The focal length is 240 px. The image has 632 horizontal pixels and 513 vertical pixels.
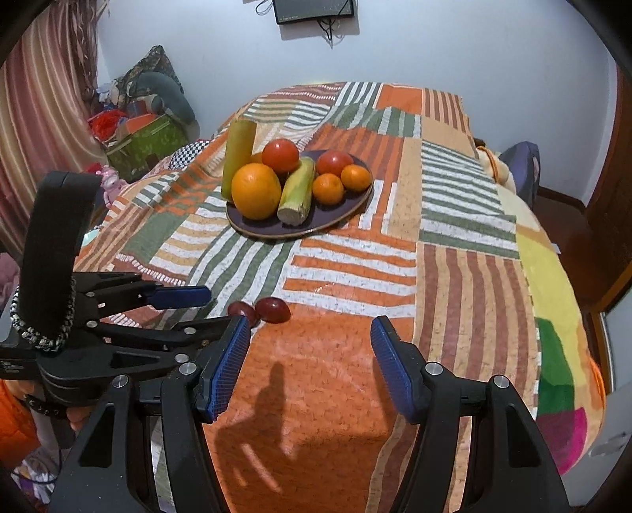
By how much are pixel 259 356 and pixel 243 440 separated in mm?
65

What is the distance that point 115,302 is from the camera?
131 millimetres

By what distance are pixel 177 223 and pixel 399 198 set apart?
307 millimetres

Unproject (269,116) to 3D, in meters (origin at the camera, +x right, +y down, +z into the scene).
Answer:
(-0.093, -0.343, 0.497)

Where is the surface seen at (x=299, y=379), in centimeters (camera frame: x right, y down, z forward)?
(-0.6, 8.0, 15.2)

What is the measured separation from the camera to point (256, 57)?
1.003m

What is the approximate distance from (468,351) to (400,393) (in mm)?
129

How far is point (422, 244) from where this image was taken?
0.765 ft

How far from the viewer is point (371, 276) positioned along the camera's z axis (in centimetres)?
21.0

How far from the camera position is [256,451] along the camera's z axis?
118 millimetres

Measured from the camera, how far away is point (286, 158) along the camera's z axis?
27.5cm

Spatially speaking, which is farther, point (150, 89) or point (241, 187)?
point (150, 89)

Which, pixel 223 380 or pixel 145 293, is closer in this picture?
pixel 223 380

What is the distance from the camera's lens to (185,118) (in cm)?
127.2

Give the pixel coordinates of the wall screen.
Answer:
[313, 10]

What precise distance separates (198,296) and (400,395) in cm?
17.3

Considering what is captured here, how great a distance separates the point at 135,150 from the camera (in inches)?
43.15

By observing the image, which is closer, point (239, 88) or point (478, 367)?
point (478, 367)
